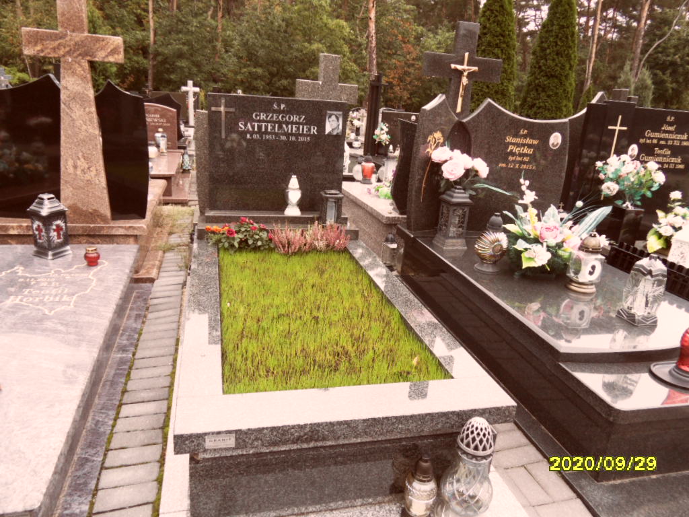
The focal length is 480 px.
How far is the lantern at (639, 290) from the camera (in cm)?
220.1
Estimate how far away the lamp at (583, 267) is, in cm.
250.9
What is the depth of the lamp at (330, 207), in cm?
327.7
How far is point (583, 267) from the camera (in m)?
2.44
